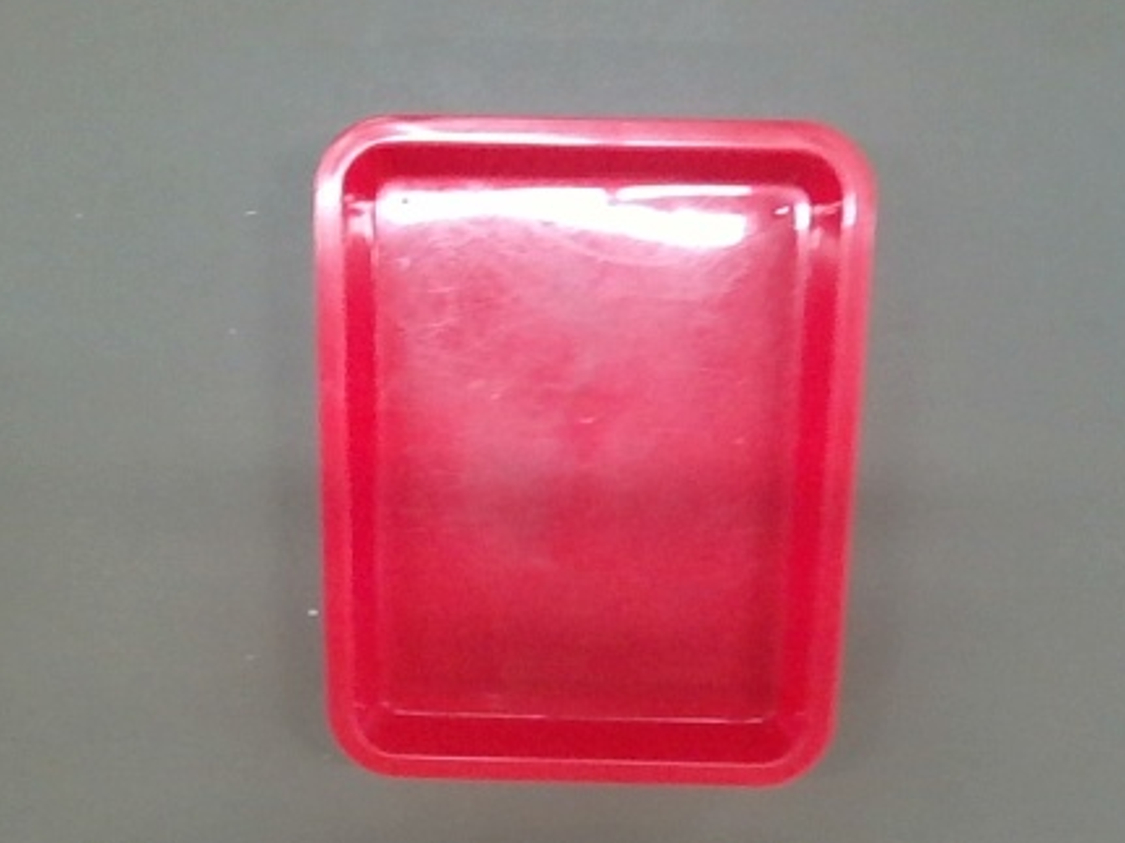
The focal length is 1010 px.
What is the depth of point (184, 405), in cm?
53.2
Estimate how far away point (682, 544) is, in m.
0.54
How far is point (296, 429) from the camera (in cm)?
53.3
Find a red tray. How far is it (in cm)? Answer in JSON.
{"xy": [593, 322], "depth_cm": 51.6}
